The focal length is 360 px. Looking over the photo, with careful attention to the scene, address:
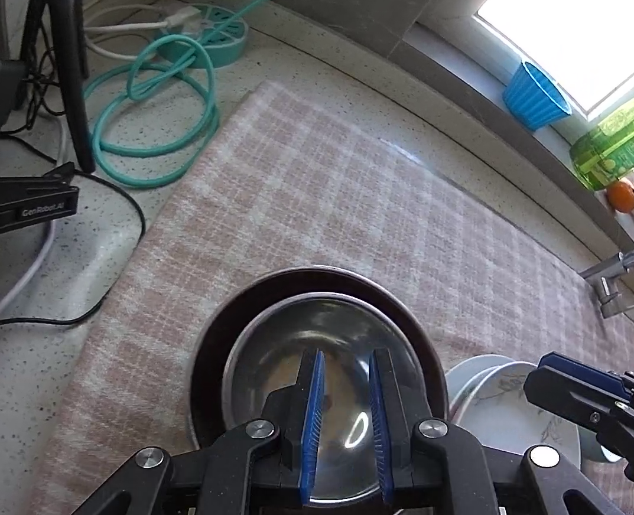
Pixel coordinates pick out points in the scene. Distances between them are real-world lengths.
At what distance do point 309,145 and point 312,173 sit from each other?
32 millimetres

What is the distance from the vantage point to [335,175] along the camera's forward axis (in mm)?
323

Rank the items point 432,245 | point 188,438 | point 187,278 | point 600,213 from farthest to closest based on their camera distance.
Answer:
point 600,213, point 432,245, point 187,278, point 188,438

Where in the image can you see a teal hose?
[148, 132]

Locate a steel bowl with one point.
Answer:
[320,345]

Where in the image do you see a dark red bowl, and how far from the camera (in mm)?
[213,345], 158 mm

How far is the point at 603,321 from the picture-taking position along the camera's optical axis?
435 mm

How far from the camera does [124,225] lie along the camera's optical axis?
0.853ft

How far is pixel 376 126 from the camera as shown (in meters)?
0.436

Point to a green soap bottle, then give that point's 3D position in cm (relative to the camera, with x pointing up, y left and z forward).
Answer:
[621, 144], at (18.6, -48.0, 40.6)

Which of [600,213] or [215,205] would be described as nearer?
[215,205]

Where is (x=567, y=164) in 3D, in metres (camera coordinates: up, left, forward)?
(0.159, -0.412, 0.485)

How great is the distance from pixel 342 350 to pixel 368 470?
6.9cm

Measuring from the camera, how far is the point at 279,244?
27.2 cm

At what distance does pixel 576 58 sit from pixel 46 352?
0.796 m

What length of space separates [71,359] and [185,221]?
13.1 cm

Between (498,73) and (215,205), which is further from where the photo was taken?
(498,73)

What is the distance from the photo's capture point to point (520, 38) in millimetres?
461

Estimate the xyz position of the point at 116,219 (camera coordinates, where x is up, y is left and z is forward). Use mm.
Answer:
(31, 162, 259)

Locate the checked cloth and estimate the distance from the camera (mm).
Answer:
(331,191), 314 mm

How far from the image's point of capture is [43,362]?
7.62 inches

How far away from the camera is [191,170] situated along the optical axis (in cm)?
25.7

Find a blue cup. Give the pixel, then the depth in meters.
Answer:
(535, 97), 0.414 meters
